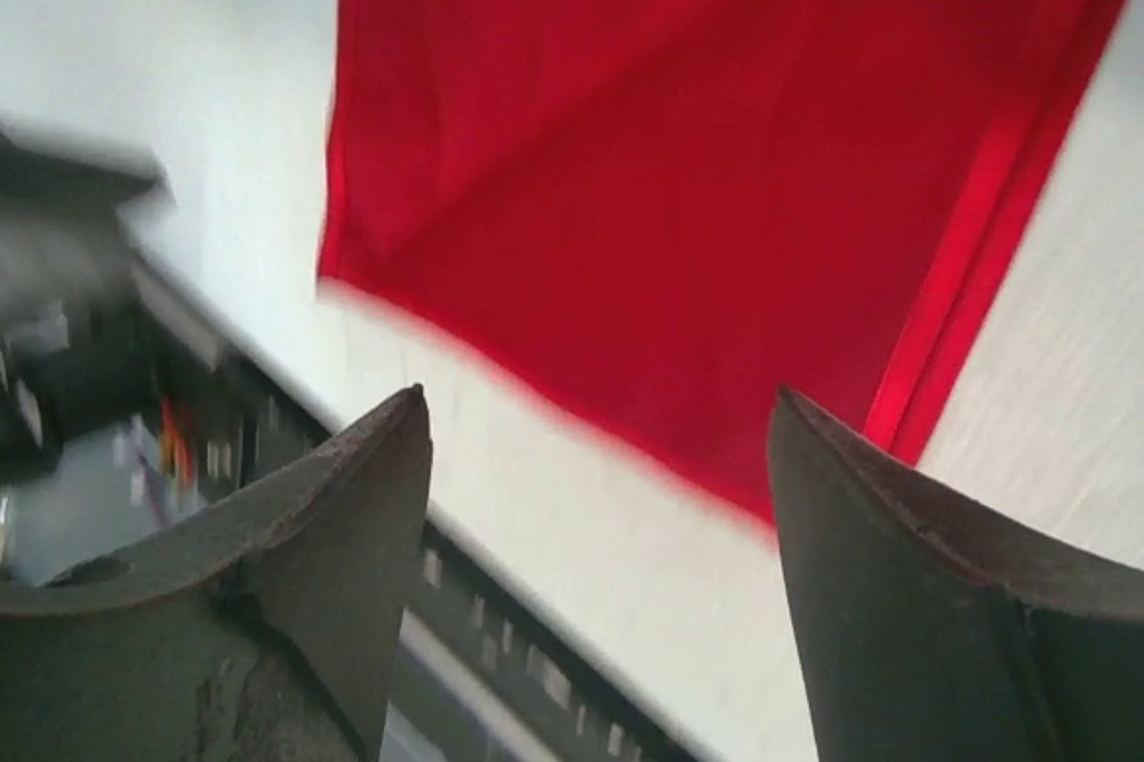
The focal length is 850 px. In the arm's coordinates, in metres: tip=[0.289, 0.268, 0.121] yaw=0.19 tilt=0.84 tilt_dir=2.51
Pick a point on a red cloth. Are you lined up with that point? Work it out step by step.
Red cloth: at (717, 53)
Where the gripper would land, going straight down: (832, 275)
Error right in the picture ≈ -0.036 m
Error up in the picture ≈ 0.057 m
Picture right, in the arm's axes = (cos(yaw), sin(yaw)) = (cos(0.19), sin(0.19)) = (0.982, 0.189)
Picture up, in the arm's axes = (-sin(yaw), cos(yaw)) = (-0.189, 0.982)
Move = error right × picture right + error up × picture up = -0.036 × (0.982, 0.189) + 0.057 × (-0.189, 0.982) = (-0.046, 0.049) m
Target = tip + move = (0.289, 0.268) + (-0.046, 0.049) = (0.243, 0.317) m
Distance to move = √((-0.046)² + 0.049²) = 0.067 m
Lined up (within 0.02 m)? 0.067 ≥ 0.02, so no
